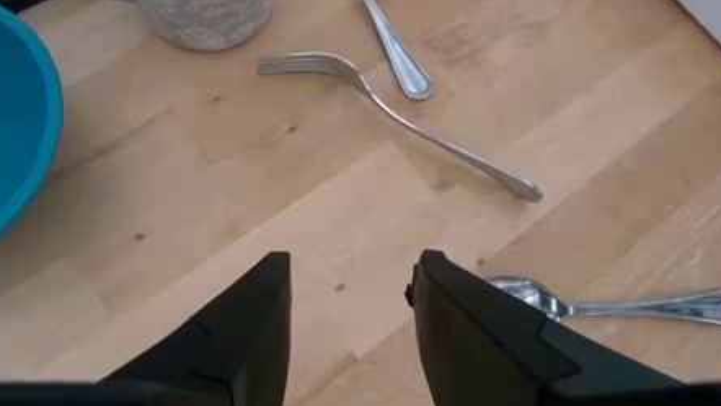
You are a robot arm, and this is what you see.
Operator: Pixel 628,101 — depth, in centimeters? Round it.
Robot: 38
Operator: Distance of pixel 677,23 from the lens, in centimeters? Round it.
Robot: 41
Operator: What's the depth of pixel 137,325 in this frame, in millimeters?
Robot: 278
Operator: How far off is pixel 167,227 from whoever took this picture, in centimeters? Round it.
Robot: 30
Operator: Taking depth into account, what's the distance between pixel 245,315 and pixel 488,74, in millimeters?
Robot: 324
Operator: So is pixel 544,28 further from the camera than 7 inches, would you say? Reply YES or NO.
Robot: YES
